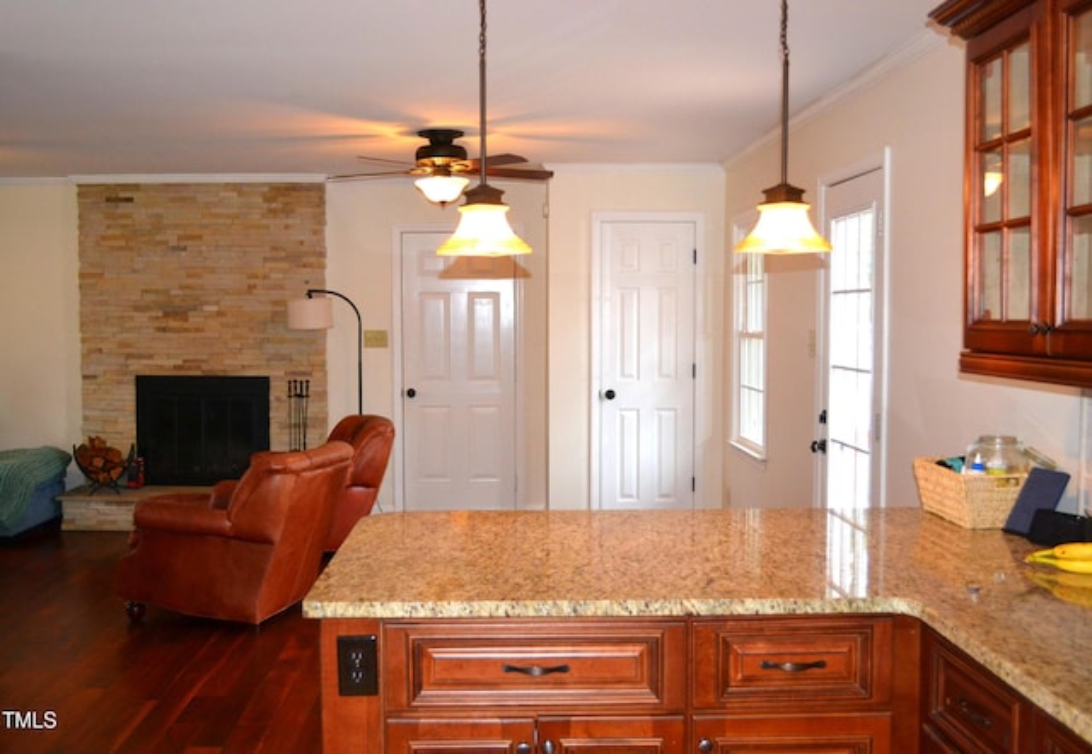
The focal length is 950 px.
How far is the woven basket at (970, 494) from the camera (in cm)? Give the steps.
Opposite edges: (912, 466), (1024, 483)
Physical span ≈ 30.9 cm
Span in pixels = sqrt((1024 - 912)^2 + (483 - 466)^2) = 113 px
Distance = focal length * physical span / span in pixels = 950 * 30.9 / 113 = 259.8 cm
